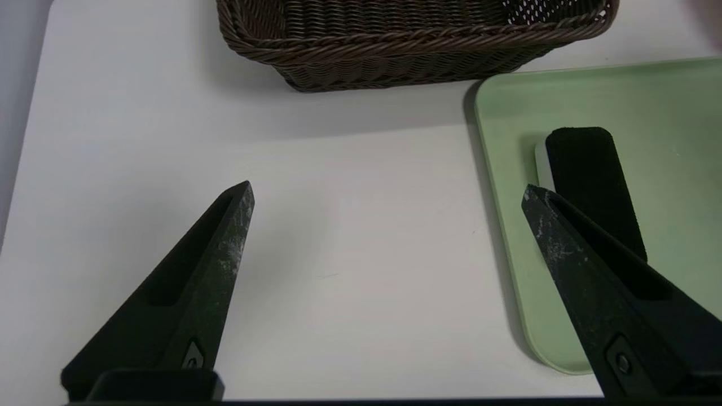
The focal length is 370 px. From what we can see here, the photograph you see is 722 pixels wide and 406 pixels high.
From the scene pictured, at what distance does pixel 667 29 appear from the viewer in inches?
15.35

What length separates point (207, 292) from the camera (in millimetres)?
83

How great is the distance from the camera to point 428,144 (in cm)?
34.0

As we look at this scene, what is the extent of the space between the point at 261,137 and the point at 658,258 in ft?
1.199

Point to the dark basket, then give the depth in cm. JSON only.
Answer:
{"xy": [395, 40], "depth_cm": 25.9}

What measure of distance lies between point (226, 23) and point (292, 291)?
20.8cm

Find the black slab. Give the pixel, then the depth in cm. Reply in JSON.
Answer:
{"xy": [586, 174], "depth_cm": 29.7}

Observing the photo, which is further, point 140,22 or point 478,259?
point 140,22

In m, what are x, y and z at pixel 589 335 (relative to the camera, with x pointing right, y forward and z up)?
(0.056, 0.088, -0.032)

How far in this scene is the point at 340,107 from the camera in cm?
35.3

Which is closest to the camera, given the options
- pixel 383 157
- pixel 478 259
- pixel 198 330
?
pixel 198 330

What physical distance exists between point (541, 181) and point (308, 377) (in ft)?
0.840

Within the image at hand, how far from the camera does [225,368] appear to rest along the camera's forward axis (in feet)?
0.918

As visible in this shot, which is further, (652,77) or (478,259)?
(652,77)

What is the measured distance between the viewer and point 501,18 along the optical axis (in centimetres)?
37.9

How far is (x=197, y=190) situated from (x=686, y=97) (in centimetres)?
48.0

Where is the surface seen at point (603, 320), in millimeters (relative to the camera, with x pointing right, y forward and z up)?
(55, 82, -26)

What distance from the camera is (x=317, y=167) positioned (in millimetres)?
333

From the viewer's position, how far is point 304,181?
1.078 feet
